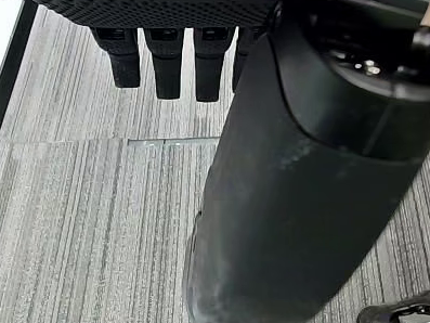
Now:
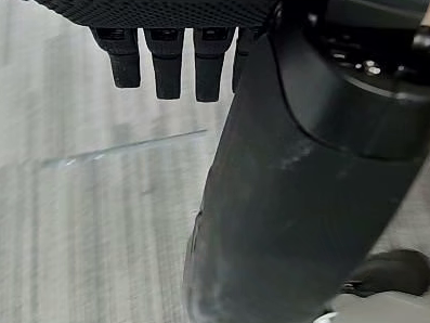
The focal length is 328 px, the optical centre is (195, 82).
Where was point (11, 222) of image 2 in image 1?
[92, 187]
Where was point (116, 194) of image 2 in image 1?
[186, 179]
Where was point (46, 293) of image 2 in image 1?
[113, 255]
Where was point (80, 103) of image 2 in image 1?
hidden
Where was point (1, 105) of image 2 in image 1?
[96, 87]
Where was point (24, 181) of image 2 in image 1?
[107, 154]
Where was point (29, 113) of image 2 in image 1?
[119, 97]
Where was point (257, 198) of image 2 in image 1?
on the gripper
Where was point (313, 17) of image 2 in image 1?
on the gripper
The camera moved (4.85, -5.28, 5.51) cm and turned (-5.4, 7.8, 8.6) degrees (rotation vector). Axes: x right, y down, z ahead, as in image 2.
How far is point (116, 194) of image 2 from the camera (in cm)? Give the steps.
Match in image 1: (186, 179)
Lens distortion: small
Without the rotation = (186, 179) rotated by (5.4, -7.8, -8.6) degrees = (154, 151)
Disparity in y = 151 - 194 = -43 px
Pixels from centre = 151 - 82 = 69 px
Depth = (focal length * move down - pixels from centre * move ahead) / disparity = (328 * (-5.28) - 69 * 5.51) / (-43) = (-1731.84 - 380.19) / (-43) = -2112.03 / (-43) = 49.1 cm
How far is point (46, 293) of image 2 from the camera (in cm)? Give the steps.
Match in image 1: (113, 255)
Lens distortion: small
Without the rotation = (113, 255) rotated by (5.4, -7.8, -8.6) degrees = (94, 236)
Disparity in y = 236 - 293 = -57 px
Pixels from centre = 236 - 82 = 154 px
Depth = (focal length * move down - pixels from centre * move ahead) / disparity = (328 * (-5.28) - 154 * 5.51) / (-57) = (-1731.84 - 848.54) / (-57) = -2580.38 / (-57) = 45.3 cm
